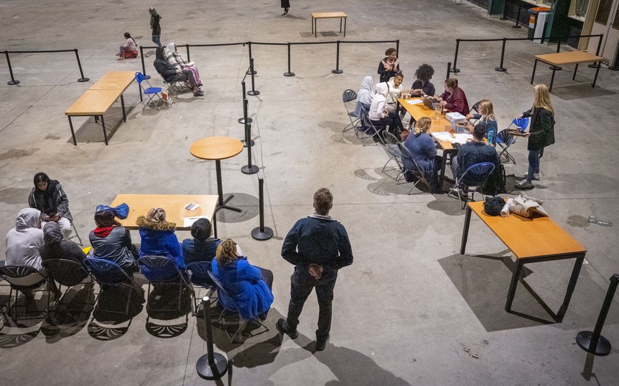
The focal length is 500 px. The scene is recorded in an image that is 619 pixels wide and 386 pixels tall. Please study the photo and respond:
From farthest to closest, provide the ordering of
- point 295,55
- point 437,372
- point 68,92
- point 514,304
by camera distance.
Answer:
point 295,55
point 68,92
point 514,304
point 437,372

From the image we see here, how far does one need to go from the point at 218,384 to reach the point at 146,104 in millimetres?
8315

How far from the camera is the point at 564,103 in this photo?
37.0 feet

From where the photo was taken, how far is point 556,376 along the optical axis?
4.70 meters

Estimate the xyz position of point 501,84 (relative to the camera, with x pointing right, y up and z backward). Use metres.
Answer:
(4.81, 2.72, -12.47)

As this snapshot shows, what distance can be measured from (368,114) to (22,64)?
434 inches

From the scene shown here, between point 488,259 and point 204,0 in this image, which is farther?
point 204,0

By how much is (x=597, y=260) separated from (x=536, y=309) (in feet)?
4.71

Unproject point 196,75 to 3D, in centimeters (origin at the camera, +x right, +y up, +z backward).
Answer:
(-271, 283, -1197)

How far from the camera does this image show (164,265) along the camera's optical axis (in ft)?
17.0

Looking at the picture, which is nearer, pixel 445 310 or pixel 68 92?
pixel 445 310

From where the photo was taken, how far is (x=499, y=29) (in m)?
18.1

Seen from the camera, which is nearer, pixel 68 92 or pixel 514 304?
pixel 514 304

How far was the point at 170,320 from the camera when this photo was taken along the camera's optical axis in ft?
17.8

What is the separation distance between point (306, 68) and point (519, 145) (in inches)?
255

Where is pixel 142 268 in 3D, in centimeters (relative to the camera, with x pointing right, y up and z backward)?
(-176, -80, -525)

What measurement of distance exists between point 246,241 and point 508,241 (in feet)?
10.7

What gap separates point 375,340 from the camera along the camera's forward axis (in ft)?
16.9

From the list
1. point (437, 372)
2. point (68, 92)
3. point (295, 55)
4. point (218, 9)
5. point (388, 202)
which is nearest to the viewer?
point (437, 372)

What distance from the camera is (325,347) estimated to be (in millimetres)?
5051

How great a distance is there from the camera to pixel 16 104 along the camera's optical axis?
11484 millimetres

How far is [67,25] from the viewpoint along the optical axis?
63.4ft

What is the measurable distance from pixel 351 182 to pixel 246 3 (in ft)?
58.5
